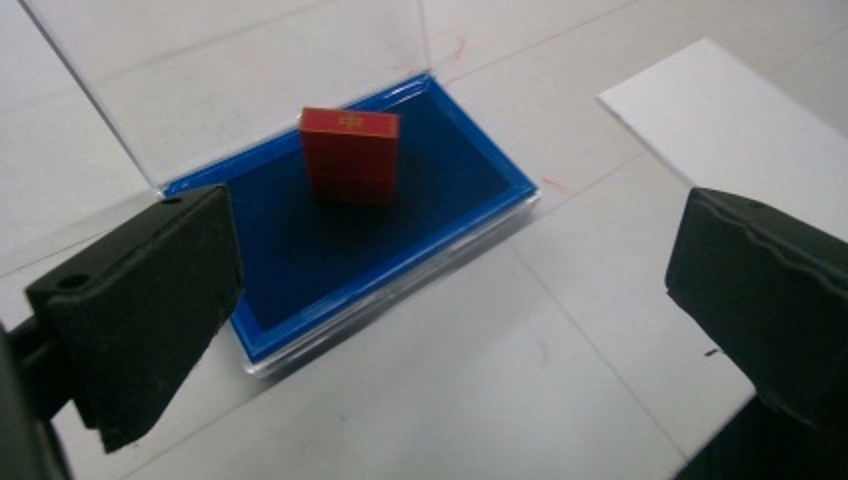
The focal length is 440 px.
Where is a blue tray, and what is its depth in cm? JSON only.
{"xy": [335, 257], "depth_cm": 16.8}
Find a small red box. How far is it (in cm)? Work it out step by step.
Pixel: (349, 139)
Edges: (304, 153), (394, 160)
Apparent span = √((394 − 304)² + (160 − 153)²) = 90 px
True span ≈ 3.2 cm
Distance = focal length × true span / apparent span = 440 × 3.2 / 90 = 15.6 cm
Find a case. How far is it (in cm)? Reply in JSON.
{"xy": [199, 73], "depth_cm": 22.4}
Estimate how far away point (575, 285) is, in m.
0.187
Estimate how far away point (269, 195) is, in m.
0.178
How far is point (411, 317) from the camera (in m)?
0.174
